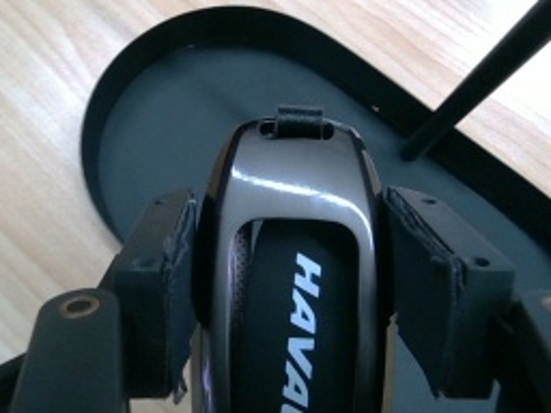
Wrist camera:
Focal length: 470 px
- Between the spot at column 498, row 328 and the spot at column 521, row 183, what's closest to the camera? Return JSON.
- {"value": "spot at column 498, row 328"}
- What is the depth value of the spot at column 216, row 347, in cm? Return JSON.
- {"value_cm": 8.6}
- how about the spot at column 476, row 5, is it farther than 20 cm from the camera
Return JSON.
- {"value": true}
